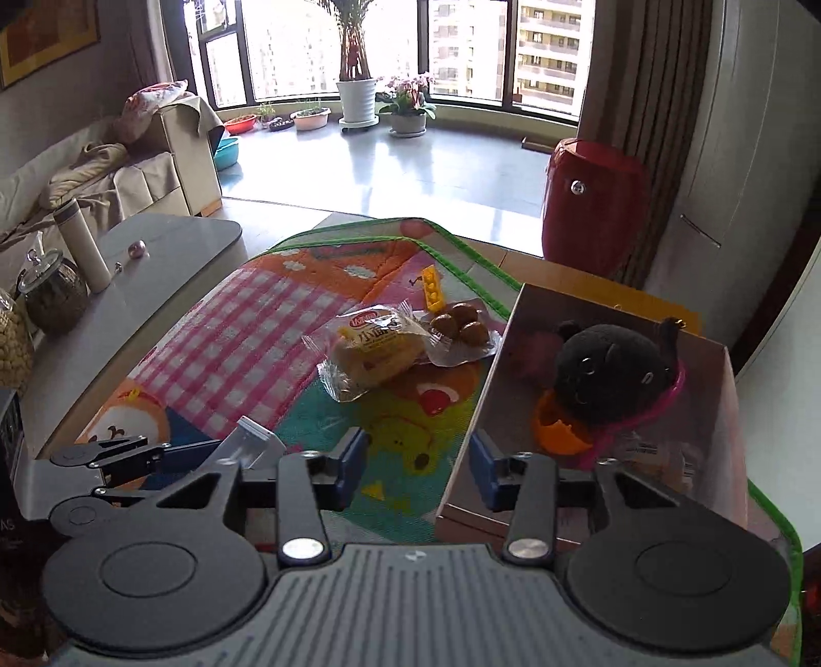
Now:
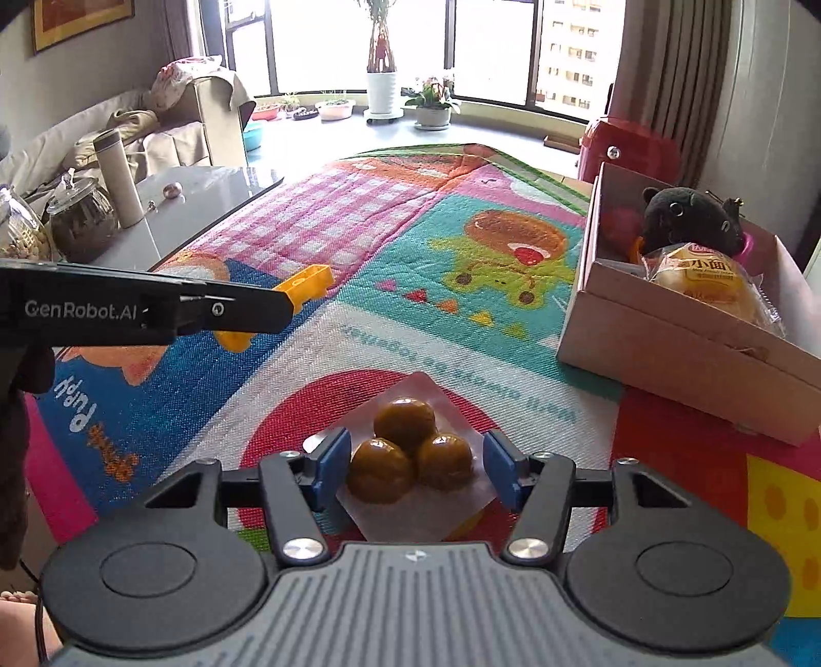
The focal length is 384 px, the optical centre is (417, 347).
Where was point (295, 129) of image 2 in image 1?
[270, 142]
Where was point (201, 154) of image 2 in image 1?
[172, 185]
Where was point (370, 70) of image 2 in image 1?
[342, 78]
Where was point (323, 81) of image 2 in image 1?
[299, 87]
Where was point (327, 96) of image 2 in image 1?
[302, 105]
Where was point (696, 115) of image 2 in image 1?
[672, 132]
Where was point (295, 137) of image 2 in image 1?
[271, 152]
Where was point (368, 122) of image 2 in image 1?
[343, 131]
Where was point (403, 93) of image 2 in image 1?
[378, 98]
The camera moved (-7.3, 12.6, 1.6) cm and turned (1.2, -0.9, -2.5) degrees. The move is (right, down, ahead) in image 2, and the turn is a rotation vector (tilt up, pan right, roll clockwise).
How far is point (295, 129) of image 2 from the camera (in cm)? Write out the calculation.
Same point in image 1: (270, 142)
Lens distortion: too large to triangulate
Depth by eye ≈ 261.3 cm
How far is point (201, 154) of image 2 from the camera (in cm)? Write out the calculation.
Same point in image 1: (172, 185)
Lens distortion: too large to triangulate
Depth by eye ≈ 139.3 cm
